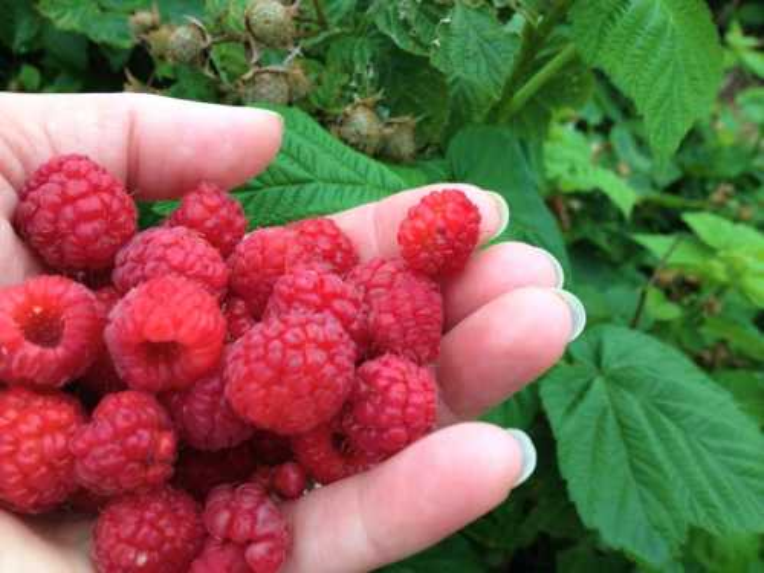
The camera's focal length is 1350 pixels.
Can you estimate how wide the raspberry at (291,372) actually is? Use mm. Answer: 20 mm
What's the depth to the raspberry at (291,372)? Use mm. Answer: 196 mm
